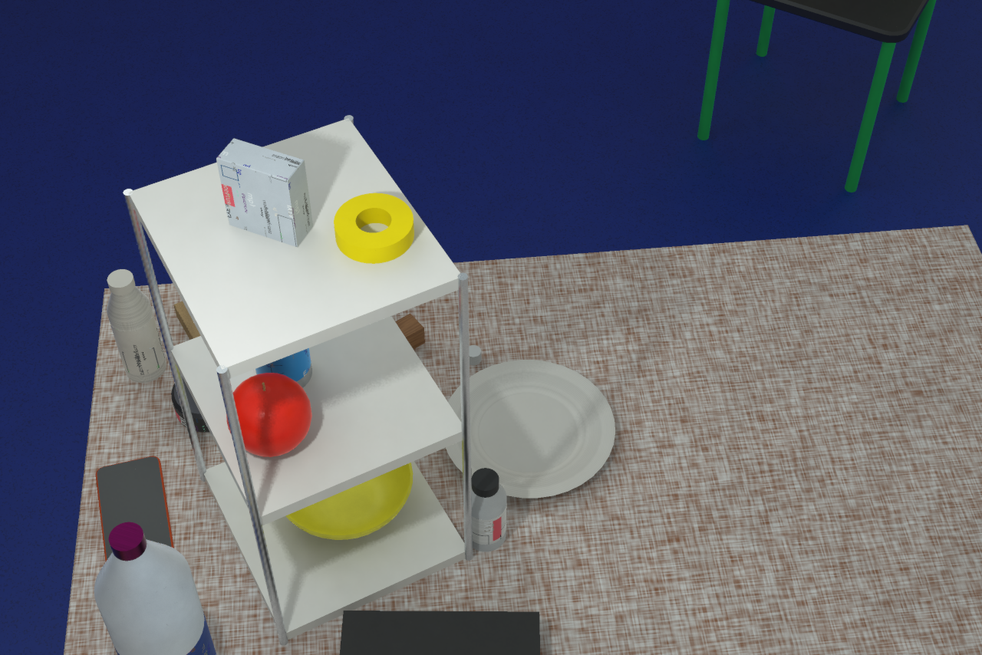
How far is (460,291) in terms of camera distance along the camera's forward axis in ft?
4.01

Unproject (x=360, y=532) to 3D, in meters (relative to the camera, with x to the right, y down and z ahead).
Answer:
(-0.143, 0.224, 1.511)

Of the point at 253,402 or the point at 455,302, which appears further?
the point at 455,302

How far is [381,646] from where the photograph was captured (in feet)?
4.74

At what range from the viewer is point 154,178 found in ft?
10.84

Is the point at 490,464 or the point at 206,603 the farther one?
the point at 490,464

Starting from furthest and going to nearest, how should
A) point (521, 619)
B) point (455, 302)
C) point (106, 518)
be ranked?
point (455, 302) > point (106, 518) > point (521, 619)

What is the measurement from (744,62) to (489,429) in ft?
7.20

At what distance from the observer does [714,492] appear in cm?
161.6

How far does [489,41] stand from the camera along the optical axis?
3659 millimetres

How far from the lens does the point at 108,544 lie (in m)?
1.56

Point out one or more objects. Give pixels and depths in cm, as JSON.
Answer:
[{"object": "phone", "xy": [133, 499], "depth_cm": 159.8}, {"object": "bottle", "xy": [488, 511], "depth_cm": 150.4}]

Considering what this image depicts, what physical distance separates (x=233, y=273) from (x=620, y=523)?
1.947 feet

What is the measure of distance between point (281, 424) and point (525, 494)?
38.6 centimetres

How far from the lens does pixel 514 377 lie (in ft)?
5.63

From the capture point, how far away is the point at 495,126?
342.9 centimetres

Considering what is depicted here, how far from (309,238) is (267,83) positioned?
2394 millimetres

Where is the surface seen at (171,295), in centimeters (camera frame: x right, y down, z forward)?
(-42.1, -4.2, 182.2)
